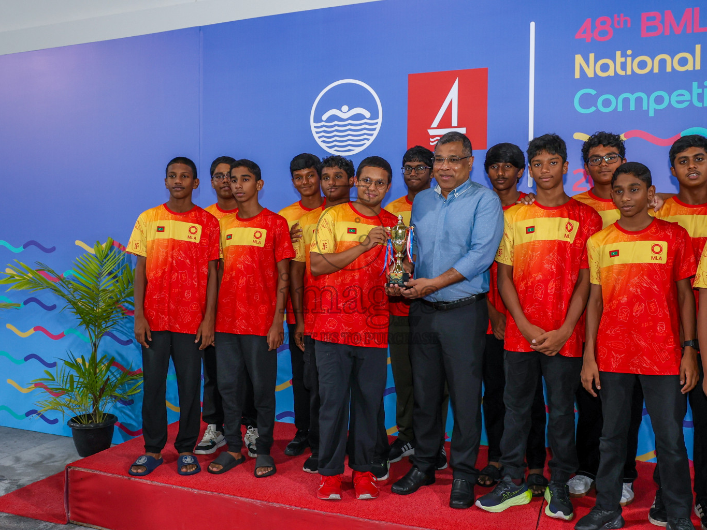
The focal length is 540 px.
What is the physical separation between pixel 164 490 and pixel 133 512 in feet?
0.92

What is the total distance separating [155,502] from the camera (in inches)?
117

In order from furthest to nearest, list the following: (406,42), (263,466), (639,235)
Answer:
(406,42), (263,466), (639,235)

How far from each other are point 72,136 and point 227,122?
5.01ft

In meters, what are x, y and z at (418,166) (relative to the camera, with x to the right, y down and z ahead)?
(0.38, -0.57, 3.15)

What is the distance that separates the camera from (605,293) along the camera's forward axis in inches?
96.1

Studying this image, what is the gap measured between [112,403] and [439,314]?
3.42 metres

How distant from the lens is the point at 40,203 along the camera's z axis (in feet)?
16.1

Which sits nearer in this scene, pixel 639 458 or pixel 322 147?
pixel 639 458

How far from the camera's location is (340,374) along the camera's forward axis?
2.70 metres

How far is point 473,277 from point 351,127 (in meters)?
1.92

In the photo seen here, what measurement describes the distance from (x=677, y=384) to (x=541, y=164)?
116 centimetres

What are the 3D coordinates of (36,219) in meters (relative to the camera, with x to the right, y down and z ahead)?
(-2.86, -0.41, 4.92)

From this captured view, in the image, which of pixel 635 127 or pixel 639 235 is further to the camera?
pixel 635 127

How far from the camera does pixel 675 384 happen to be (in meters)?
2.30

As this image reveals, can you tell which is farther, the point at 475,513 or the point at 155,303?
the point at 155,303

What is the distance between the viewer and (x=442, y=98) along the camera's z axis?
12.5ft

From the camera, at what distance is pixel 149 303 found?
10.4ft

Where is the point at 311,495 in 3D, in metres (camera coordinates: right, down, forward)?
(-0.21, 1.16, 2.74)

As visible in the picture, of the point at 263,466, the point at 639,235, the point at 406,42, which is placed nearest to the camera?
the point at 639,235

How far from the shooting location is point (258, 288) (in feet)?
10.3

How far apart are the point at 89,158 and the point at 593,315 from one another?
428cm

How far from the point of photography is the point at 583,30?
3468 mm
